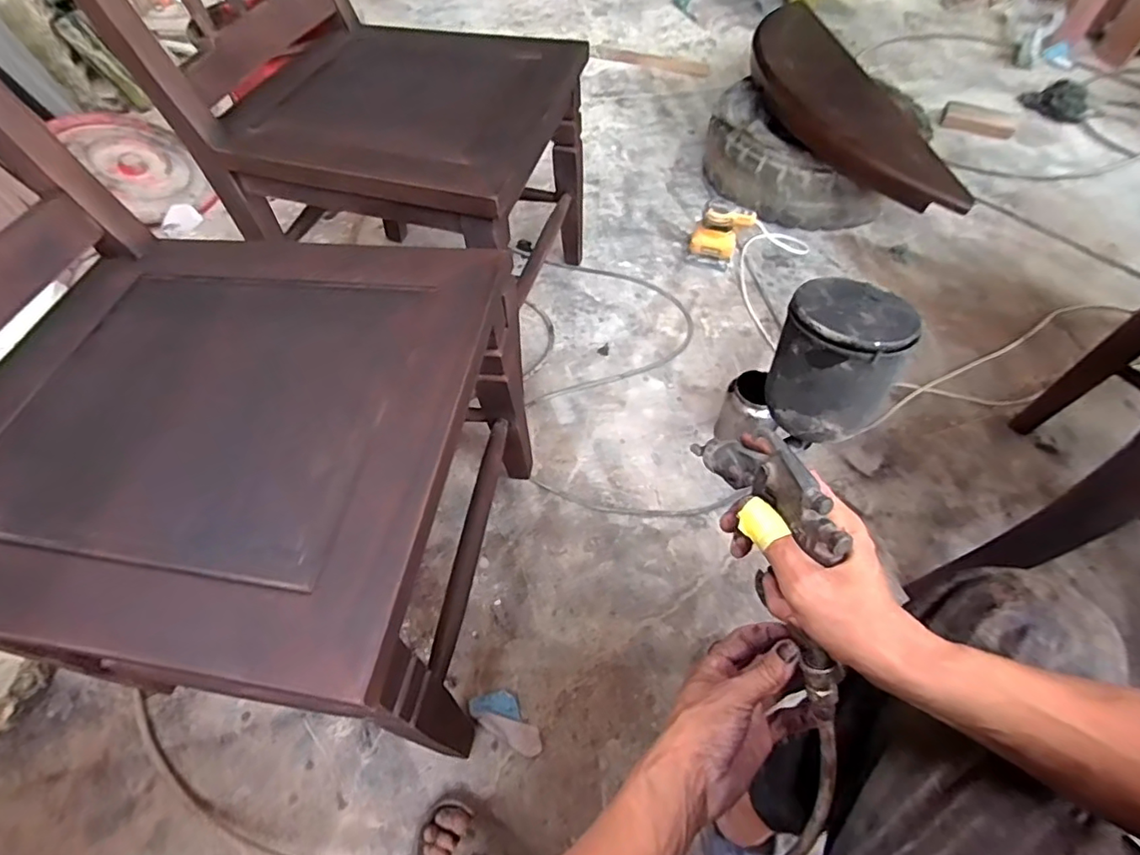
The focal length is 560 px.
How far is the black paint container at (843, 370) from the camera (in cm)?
37.7
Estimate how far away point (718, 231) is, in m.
1.302
